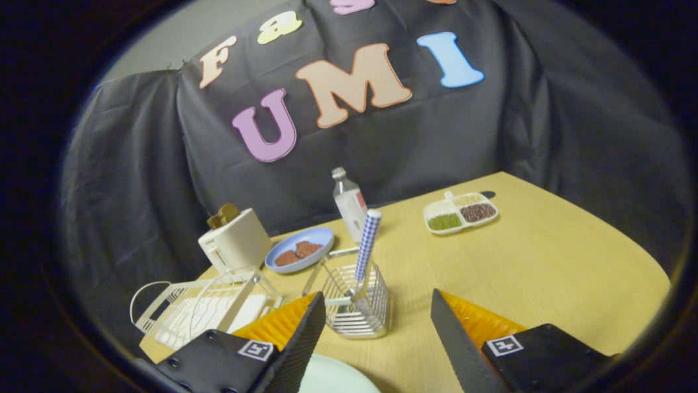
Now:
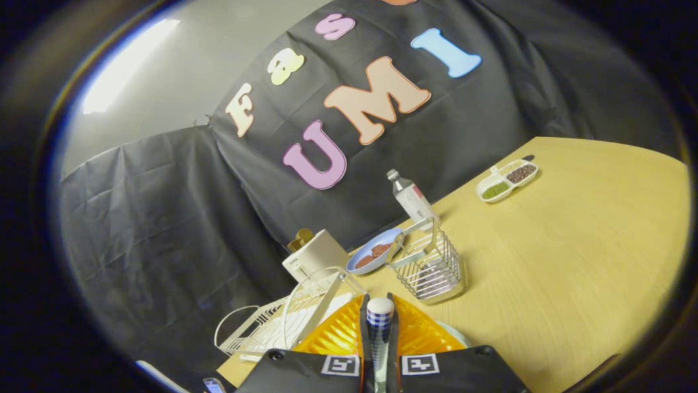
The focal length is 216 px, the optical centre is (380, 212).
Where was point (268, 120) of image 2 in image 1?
[234, 77]
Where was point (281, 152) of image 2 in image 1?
[233, 112]
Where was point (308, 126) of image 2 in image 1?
[270, 92]
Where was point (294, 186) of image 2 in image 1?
[235, 150]
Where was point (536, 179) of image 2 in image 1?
[492, 224]
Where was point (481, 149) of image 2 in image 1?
[439, 165]
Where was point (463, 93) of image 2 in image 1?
[447, 105]
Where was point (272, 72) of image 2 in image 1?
[263, 31]
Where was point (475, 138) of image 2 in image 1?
[439, 152]
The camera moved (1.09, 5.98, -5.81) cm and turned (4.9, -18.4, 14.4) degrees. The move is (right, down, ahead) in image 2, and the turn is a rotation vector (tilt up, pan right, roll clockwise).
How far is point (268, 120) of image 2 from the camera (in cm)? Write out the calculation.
Match in image 1: (234, 77)
Lens distortion: too large to triangulate
Estimated depth ≈ 95.2 cm
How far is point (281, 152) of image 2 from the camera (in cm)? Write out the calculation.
Match in image 1: (233, 112)
Lens distortion: too large to triangulate
Estimated depth ≈ 99.5 cm
